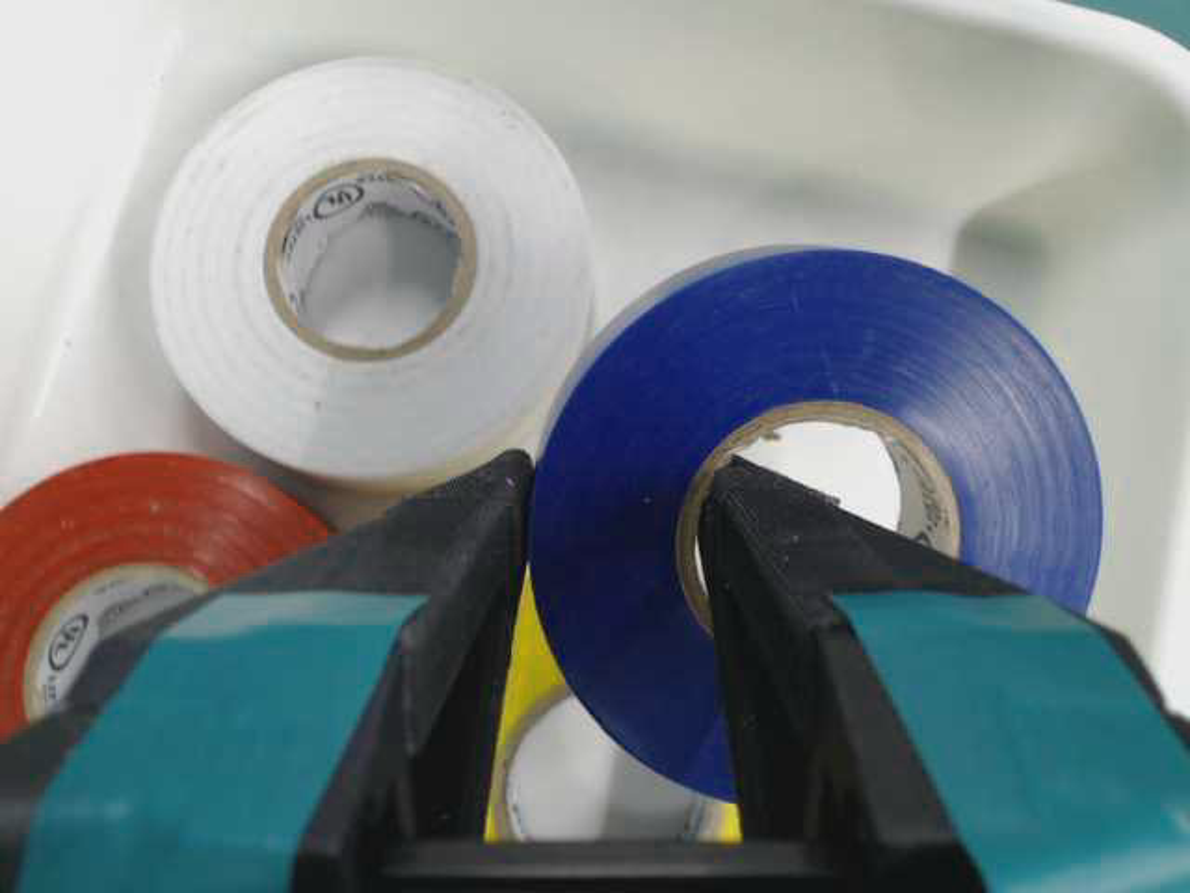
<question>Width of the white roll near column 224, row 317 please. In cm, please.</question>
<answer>about 7.6 cm</answer>
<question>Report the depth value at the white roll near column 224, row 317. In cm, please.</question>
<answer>about 20.1 cm</answer>
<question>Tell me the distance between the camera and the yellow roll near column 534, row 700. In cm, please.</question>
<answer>about 18.9 cm</answer>
